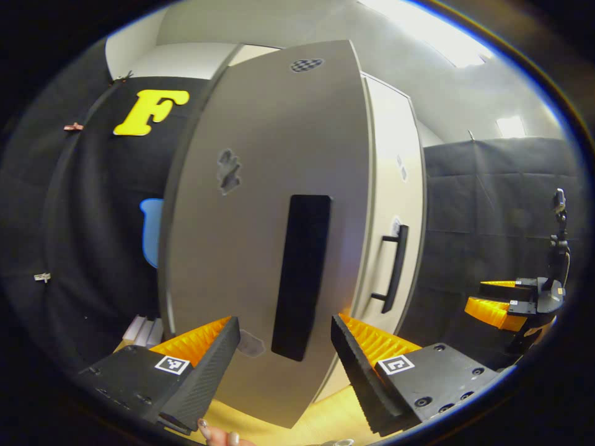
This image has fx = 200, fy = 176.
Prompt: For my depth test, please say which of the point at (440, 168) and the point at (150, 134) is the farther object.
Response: The point at (440, 168)

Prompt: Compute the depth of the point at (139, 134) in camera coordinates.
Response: 57.1 cm

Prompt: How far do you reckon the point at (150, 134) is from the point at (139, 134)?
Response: 5.4 cm

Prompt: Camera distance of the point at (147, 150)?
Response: 60.9 cm

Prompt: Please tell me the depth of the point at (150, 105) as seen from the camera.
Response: 58.0 cm

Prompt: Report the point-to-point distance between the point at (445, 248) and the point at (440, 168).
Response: 71.4 cm

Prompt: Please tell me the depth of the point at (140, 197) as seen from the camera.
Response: 60.6 cm

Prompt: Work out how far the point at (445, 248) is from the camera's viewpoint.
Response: 113.0 cm

